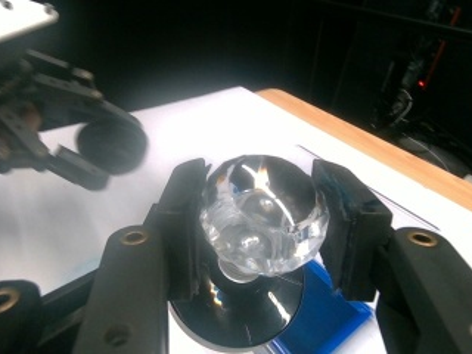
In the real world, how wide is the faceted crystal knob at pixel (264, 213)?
about 0.035m

